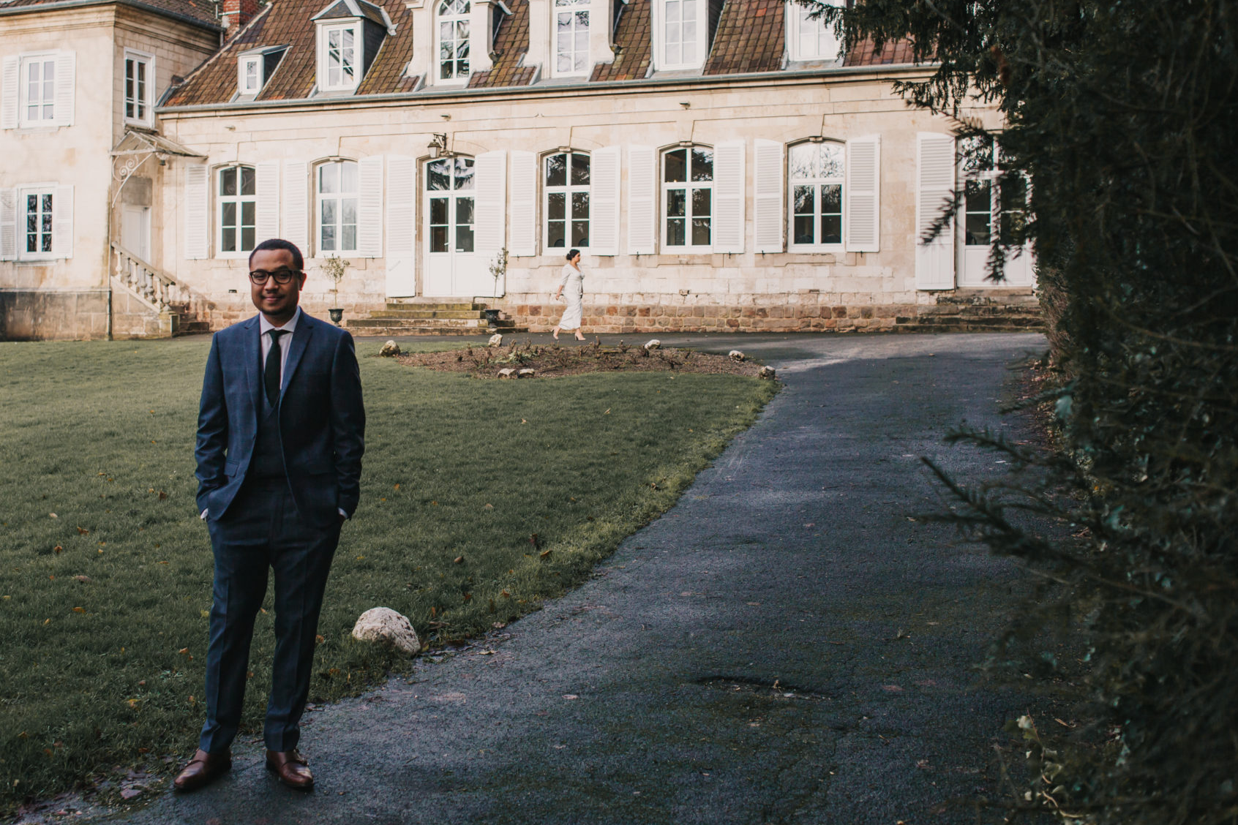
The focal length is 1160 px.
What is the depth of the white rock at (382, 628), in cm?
550.0
